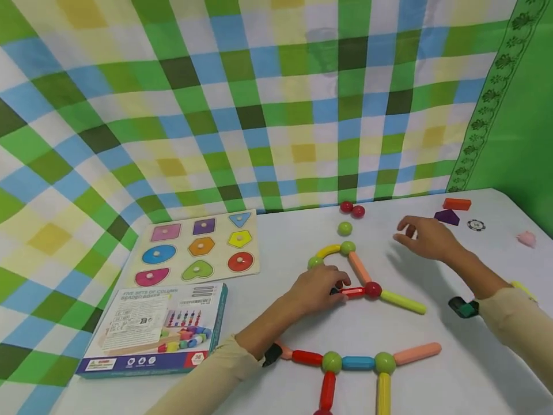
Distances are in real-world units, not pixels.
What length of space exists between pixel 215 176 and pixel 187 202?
0.126m

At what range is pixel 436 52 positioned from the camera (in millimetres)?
471

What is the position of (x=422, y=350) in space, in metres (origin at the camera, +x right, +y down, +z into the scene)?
(0.246, 0.266, 0.428)

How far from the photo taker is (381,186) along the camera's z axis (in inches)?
27.46

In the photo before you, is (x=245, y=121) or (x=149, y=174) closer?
(x=245, y=121)

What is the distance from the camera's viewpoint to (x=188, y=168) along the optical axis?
0.674 m

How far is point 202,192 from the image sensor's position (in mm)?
729

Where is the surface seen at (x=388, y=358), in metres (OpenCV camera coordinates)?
(0.183, 0.274, 0.422)

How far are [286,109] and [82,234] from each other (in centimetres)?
50.9

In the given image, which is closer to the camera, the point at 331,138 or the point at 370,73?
the point at 370,73

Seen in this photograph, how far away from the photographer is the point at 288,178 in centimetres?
68.2

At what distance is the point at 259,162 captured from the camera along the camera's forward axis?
2.150ft

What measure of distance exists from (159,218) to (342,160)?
51.8cm

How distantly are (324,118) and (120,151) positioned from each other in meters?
0.444

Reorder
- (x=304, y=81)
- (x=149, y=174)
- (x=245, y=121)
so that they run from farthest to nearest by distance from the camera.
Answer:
1. (x=149, y=174)
2. (x=245, y=121)
3. (x=304, y=81)

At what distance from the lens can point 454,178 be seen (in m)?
0.688

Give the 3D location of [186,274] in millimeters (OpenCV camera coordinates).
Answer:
(-201, 168, 639)

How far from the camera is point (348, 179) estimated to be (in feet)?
2.232

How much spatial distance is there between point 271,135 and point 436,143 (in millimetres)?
393

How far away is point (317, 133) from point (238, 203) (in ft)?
1.031

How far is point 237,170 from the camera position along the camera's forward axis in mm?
678

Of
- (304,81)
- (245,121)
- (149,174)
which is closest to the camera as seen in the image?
(304,81)

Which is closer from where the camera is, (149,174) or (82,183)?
(82,183)
